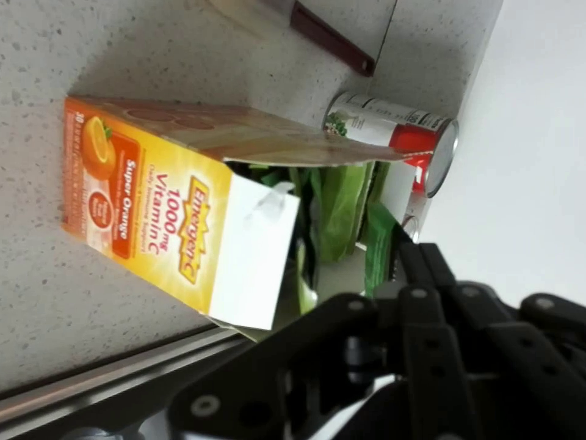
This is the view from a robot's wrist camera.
Of the surface at x=185, y=23 and the dark red handle at x=334, y=37, which has the smaller depth? Answer: the surface at x=185, y=23
What distance is the open orange box at x=150, y=189 from the camera at in millimetres? Answer: ~195 millimetres
What's the distance to the wall at x=581, y=122 from the camera position in millimetres? Answer: ~396 millimetres
Of the two, the surface at x=430, y=374 and the surface at x=422, y=107, which one is farther back? Answer: the surface at x=422, y=107
